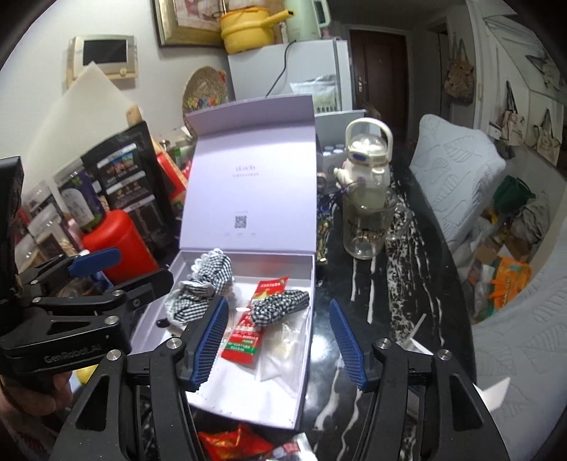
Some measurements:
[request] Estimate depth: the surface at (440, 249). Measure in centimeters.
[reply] About 33.9 cm from the camera.
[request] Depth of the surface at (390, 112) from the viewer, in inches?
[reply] Maybe 108.4 in.
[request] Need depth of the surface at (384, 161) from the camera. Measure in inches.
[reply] Its depth is about 13.9 in.
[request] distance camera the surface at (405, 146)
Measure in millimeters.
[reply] Approximately 2755 mm.
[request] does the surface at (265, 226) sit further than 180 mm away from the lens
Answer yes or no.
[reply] yes
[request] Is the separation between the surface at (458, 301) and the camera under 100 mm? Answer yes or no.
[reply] no
